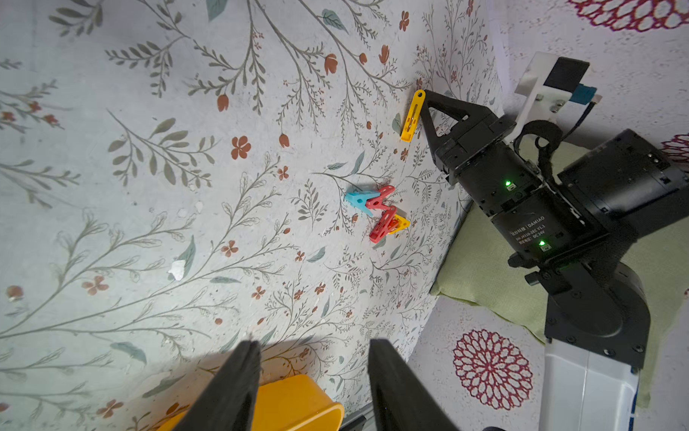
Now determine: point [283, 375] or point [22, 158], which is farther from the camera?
point [283, 375]
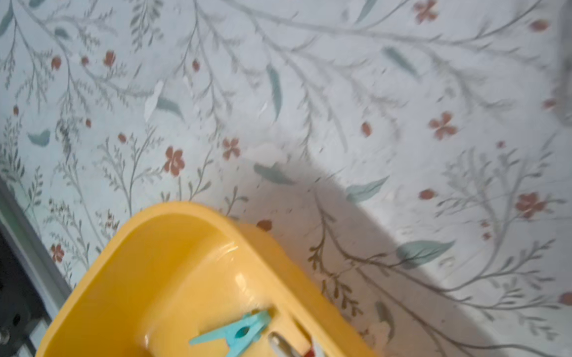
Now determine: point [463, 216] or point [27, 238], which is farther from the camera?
point [27, 238]
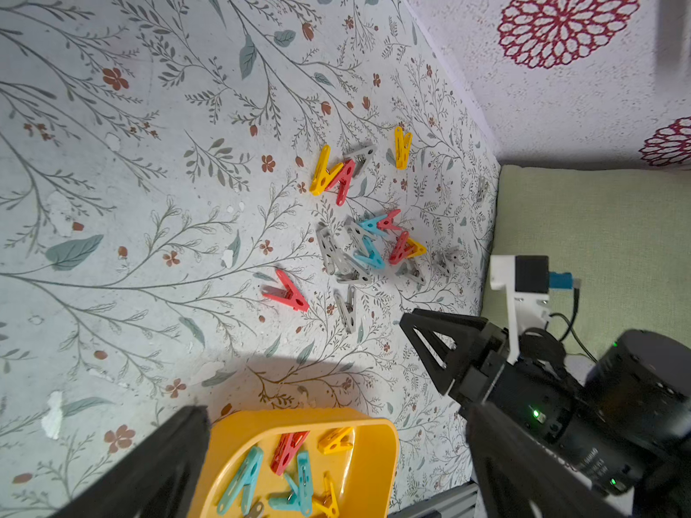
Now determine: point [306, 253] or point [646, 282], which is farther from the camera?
point [646, 282]
